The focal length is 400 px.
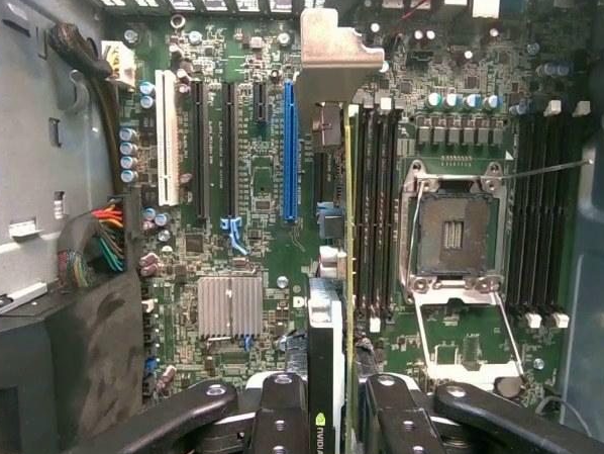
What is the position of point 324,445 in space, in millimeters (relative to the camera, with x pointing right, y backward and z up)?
(7, -124, -68)

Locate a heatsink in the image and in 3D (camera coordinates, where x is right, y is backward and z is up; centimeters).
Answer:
[229, 306], at (-5.1, -28.0, -5.6)

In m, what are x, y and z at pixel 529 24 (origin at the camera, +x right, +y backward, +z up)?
(0.155, -0.266, 0.138)

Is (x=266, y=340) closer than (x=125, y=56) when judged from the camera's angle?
No

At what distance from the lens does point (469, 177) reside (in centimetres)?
27.5

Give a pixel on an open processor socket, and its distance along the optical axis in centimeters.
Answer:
(455, 234), 28.2 centimeters

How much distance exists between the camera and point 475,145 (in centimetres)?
27.4

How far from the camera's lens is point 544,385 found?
0.985 ft

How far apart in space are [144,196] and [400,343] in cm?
21.0

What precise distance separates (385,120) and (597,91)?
144 mm

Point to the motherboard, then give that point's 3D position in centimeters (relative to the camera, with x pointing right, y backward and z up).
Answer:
[247,181], at (-3.7, -27.5, 3.1)

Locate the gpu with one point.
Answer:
(328,314)

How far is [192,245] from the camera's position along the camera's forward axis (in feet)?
0.912

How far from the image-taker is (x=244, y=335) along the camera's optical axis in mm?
283

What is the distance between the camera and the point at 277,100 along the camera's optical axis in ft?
0.880

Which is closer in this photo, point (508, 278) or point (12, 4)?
point (12, 4)

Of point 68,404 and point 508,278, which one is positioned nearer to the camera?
point 68,404

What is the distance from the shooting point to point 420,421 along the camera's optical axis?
3.30 inches

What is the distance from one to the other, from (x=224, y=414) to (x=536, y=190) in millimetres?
270

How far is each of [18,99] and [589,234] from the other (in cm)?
34.9

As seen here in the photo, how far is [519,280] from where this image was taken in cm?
28.6
